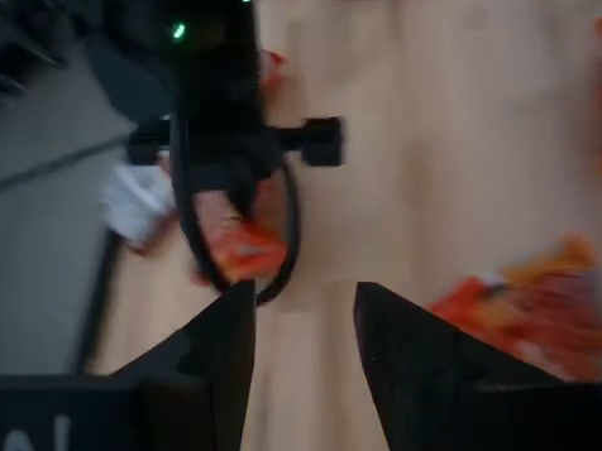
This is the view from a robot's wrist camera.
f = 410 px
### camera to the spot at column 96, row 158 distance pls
2.270 m

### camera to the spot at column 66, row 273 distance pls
1.925 m

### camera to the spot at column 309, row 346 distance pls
0.372 m

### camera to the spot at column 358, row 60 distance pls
0.504 m

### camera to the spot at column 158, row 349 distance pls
0.066 m

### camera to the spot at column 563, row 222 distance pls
0.331 m

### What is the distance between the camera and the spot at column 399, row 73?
0.467 m

